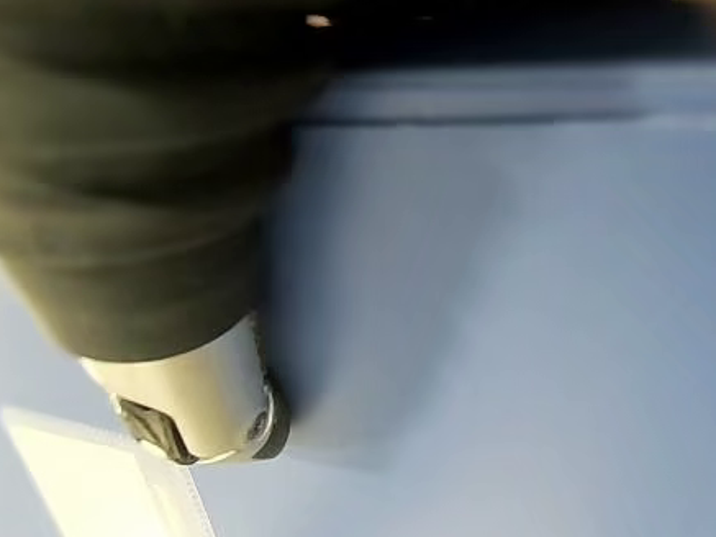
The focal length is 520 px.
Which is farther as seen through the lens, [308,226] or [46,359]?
[46,359]

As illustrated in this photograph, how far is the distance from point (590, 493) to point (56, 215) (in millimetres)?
97

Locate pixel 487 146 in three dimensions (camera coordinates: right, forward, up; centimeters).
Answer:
(1.8, 7.2, 1.7)

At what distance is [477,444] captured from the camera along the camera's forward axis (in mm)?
94

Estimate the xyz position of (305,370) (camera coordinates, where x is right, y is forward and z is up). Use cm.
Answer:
(-1.0, 10.0, -2.0)

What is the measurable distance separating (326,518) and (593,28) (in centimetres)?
10.9

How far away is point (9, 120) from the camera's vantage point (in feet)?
0.210

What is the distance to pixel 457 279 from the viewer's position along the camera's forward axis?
8.2 cm

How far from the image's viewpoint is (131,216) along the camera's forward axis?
0.071 m

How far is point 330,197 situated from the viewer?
0.082 m

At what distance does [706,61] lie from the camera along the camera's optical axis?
2.36 inches

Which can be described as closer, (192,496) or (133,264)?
(133,264)

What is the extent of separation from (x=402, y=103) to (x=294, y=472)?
0.273 ft

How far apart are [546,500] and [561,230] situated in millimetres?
54

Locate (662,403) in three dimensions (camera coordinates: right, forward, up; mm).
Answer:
(47, 79, -21)

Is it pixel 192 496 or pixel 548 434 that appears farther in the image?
pixel 192 496

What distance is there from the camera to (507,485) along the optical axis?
96 mm

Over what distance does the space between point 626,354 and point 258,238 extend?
2.42 inches

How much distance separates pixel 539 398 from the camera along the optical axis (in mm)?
86

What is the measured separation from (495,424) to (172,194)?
6.5 centimetres

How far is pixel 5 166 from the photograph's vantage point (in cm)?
6.8
